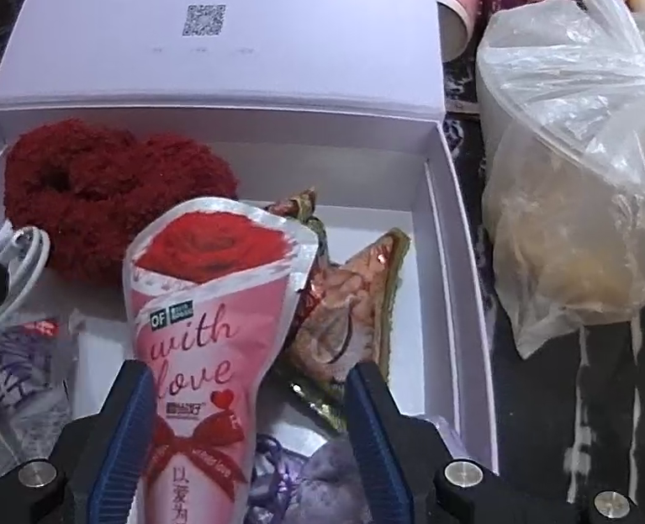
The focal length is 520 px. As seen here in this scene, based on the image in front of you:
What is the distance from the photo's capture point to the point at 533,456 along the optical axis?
179mm

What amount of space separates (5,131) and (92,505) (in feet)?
0.741

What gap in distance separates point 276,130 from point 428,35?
0.278ft

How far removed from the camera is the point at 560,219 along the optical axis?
0.603 feet

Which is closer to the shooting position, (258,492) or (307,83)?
(258,492)

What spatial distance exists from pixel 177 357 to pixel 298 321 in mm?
40

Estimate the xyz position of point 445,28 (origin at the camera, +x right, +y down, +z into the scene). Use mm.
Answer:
(92, -165, 339)

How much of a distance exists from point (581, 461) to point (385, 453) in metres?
0.136

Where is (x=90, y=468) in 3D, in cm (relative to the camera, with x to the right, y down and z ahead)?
(-3.7, 3.4, 7.4)

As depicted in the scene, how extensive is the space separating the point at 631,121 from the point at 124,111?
8.33 inches

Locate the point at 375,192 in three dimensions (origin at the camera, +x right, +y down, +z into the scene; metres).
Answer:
(0.025, -0.033, 0.245)

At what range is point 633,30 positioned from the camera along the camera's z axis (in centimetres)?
19.0

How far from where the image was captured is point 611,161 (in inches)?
6.20

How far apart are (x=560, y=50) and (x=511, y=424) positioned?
0.492ft

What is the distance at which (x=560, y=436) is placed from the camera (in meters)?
0.184

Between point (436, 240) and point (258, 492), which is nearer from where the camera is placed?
point (258, 492)

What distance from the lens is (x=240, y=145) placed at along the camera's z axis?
22.8 centimetres

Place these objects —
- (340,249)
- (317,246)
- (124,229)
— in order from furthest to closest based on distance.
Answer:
(340,249), (124,229), (317,246)

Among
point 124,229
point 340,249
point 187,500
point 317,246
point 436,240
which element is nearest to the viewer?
point 187,500

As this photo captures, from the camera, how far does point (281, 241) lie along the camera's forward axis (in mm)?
166

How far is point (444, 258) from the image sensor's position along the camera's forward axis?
0.632 ft

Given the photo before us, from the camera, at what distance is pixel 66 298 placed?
0.209 m

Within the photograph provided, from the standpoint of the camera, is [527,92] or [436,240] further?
[436,240]
